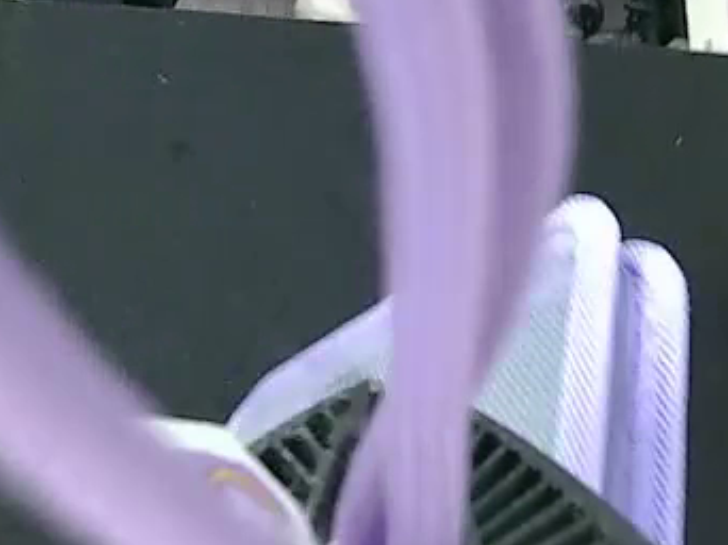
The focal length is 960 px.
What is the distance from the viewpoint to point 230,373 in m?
0.378

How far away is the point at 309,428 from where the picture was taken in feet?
0.387

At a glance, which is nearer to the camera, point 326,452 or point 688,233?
point 326,452

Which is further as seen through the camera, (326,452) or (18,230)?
(18,230)

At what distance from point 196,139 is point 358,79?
0.247ft

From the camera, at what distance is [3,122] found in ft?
1.431

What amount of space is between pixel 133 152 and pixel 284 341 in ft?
0.368

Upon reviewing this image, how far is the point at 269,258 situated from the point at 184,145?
0.068 meters

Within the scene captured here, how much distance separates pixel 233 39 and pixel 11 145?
0.348 ft

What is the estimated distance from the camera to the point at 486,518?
105mm

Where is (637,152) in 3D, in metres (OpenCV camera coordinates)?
(0.116, -0.051, 0.401)

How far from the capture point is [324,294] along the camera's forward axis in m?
0.388

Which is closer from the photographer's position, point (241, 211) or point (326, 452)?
point (326, 452)

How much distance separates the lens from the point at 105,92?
43.8 cm

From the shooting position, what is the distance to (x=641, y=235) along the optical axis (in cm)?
38.5

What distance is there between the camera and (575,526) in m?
0.099

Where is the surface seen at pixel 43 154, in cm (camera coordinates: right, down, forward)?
(-13.7, -5.1, 42.7)

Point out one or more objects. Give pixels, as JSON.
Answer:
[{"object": "lilac band", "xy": [484, 67]}, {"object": "pouch", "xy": [622, 343]}]
